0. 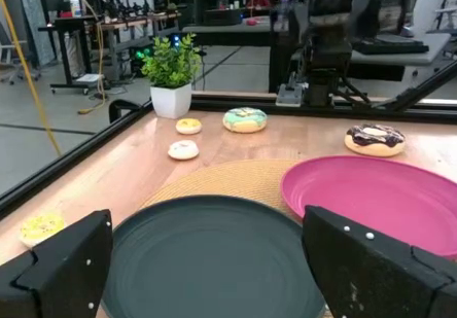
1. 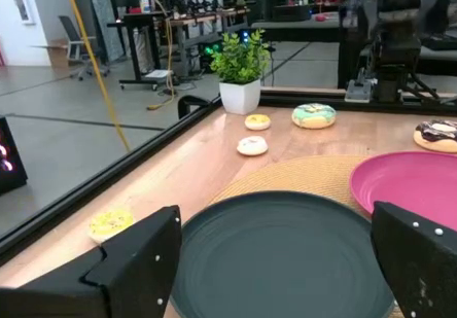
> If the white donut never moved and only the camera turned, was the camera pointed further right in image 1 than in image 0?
no
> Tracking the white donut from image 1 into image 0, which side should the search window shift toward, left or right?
left
